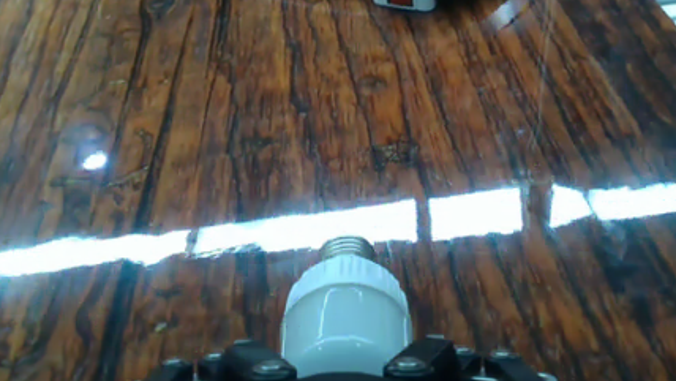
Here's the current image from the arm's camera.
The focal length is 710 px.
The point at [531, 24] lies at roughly 43.8 cm from the camera.
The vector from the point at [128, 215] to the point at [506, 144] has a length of 19.8 cm.
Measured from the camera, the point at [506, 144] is 37.0 cm away.
